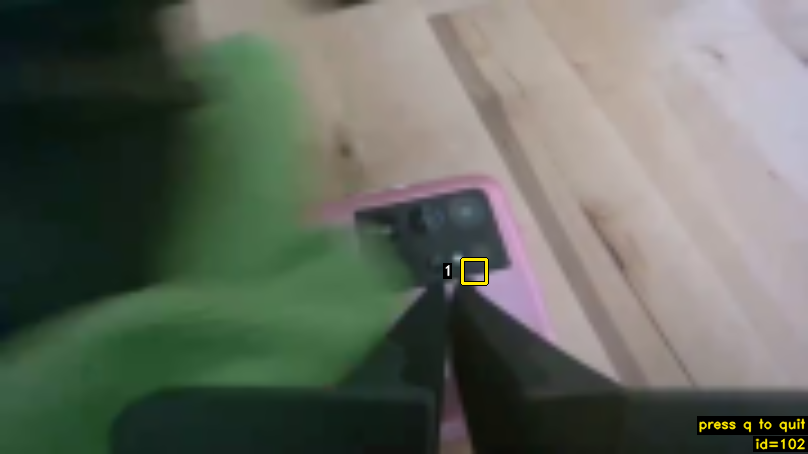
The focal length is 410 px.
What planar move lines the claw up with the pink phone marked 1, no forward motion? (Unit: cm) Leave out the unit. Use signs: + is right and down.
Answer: (0.7, -1.0)
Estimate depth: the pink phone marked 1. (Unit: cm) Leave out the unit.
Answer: 10.3
